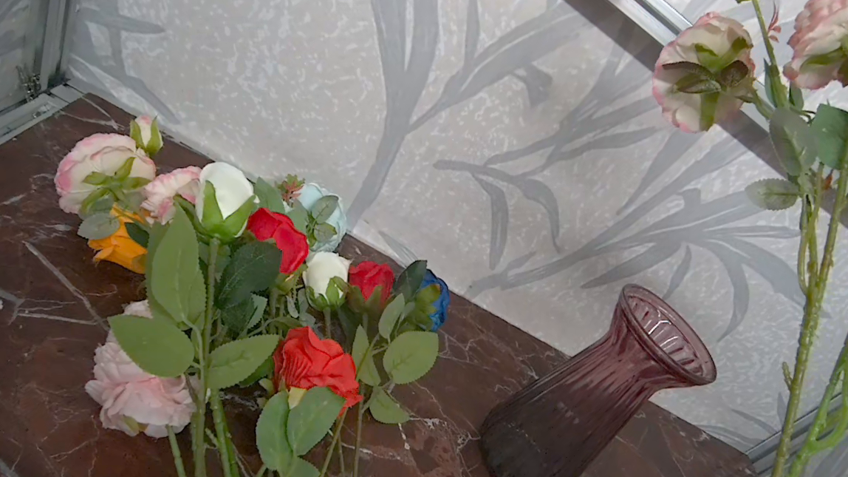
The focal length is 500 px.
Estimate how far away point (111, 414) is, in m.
0.302
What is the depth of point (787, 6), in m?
0.519
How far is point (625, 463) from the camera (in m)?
0.646
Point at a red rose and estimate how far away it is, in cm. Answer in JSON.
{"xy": [269, 225], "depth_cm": 41.8}
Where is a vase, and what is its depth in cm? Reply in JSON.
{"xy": [544, 431], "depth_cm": 46.4}
